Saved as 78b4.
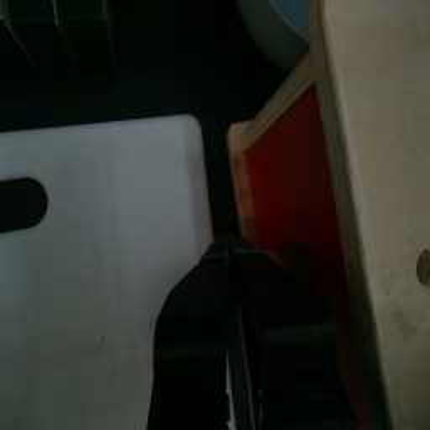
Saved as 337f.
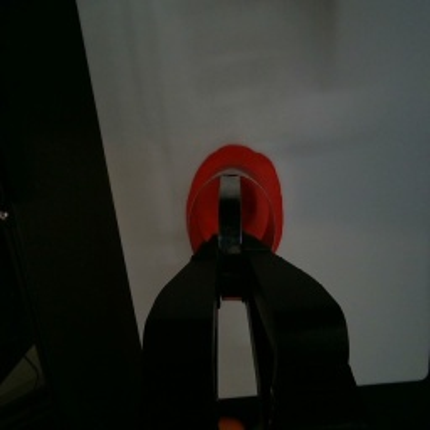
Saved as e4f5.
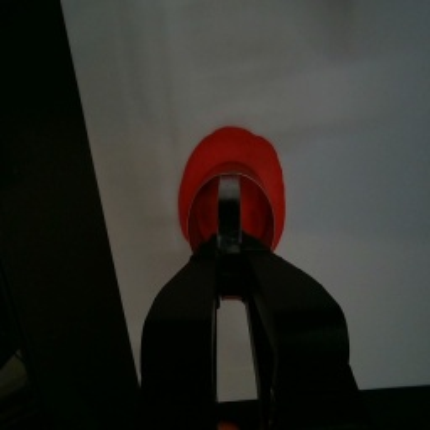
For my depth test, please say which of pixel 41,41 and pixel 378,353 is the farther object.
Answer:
pixel 378,353
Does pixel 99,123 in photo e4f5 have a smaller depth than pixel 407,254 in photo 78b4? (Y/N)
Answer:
N
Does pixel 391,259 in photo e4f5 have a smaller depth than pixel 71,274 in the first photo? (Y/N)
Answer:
N
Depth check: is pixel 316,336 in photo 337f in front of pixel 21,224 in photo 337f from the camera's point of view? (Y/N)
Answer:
Y
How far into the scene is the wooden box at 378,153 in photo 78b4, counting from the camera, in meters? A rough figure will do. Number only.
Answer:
0.09
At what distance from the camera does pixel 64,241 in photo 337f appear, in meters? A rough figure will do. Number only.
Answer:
0.26
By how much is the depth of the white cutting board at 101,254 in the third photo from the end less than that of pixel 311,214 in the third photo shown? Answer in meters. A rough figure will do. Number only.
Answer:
0.05
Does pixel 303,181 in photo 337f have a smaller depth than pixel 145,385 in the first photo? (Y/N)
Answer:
N
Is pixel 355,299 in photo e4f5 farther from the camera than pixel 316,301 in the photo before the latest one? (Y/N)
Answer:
Y
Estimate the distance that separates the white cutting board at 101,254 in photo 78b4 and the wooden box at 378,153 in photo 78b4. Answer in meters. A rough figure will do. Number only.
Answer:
0.16
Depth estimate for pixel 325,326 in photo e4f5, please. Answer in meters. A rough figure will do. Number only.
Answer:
0.07
